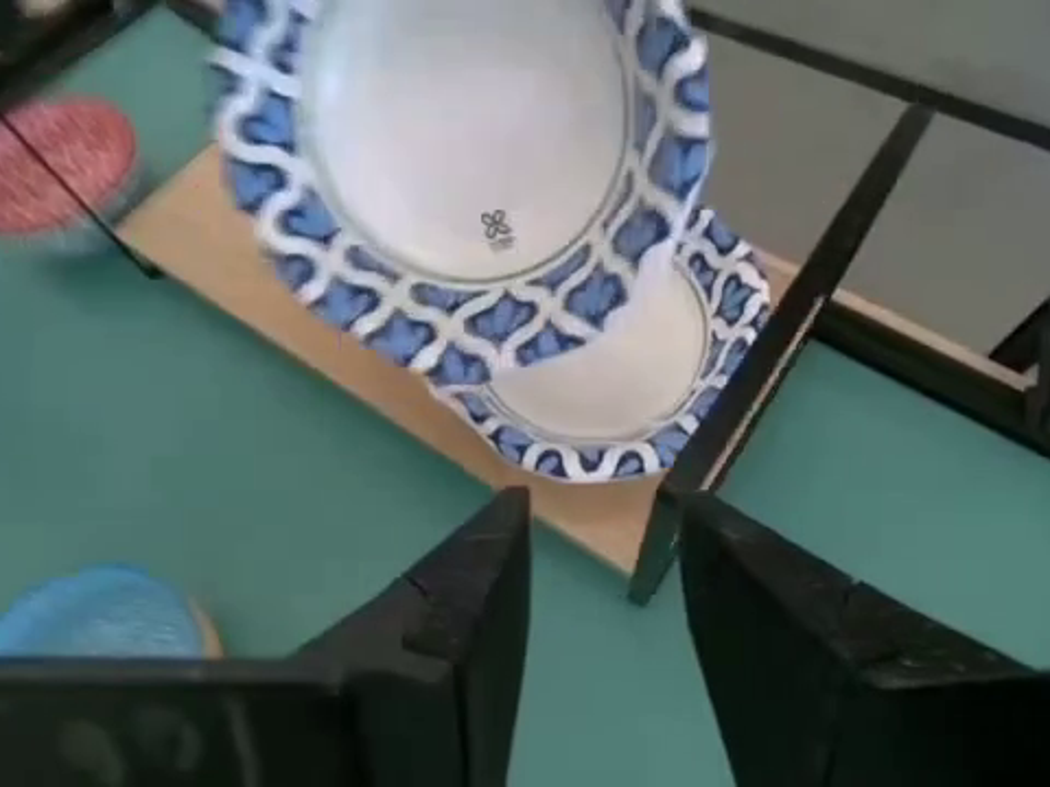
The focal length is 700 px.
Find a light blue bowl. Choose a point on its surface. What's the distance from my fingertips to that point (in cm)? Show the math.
Where the fingertips would meet: pixel (609, 515), depth ≈ 10.9 cm
Light blue bowl: pixel (103, 613), depth ≈ 37.3 cm
Forward = object depth − fingertip depth = 37.3 − 10.9 = 26.4 cm
Right of the fingertips ≈ -24.5 cm
Down from the fingertips ≈ 9.8 cm
Straight-line distance = √(forward² + right² + down²) = √(26.4² + (-24.5)² + 9.8²) = 37.3 cm
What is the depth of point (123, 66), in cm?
65.1
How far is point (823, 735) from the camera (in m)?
0.064
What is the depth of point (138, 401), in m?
0.481
